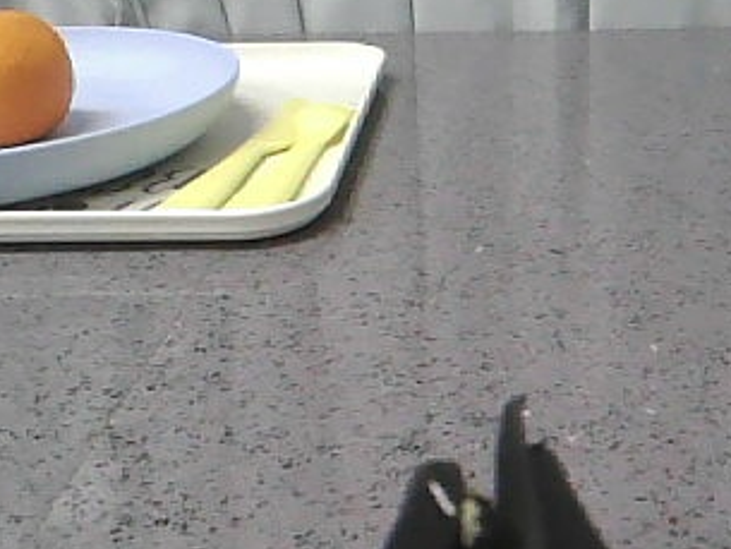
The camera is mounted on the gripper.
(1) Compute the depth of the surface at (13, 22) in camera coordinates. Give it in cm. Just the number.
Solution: 52.0
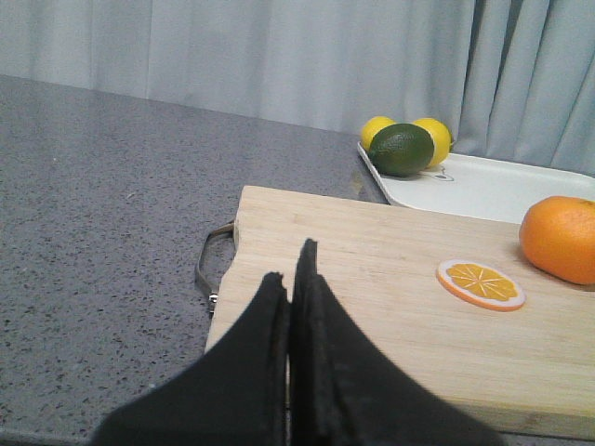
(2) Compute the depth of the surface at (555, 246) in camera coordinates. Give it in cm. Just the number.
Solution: 33.1
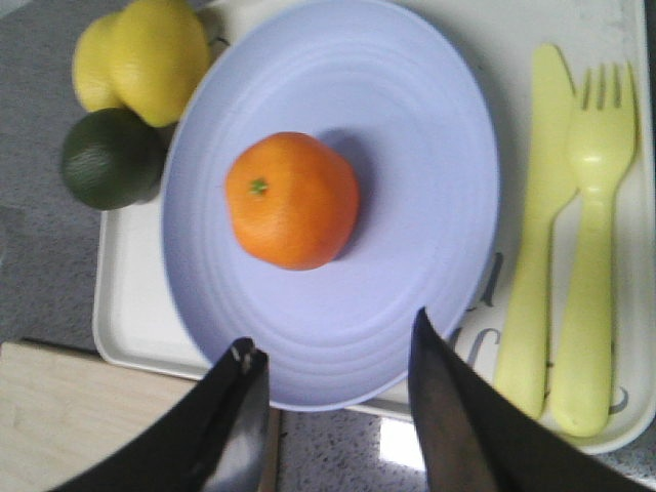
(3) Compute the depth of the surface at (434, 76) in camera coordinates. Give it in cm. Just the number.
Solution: 25.3
